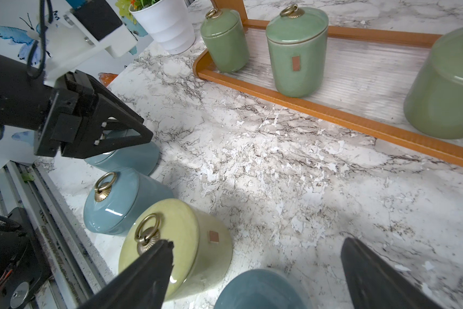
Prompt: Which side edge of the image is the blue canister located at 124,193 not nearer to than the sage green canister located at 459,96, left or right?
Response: right

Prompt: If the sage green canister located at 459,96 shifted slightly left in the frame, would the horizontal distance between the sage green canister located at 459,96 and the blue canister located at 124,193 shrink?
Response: yes

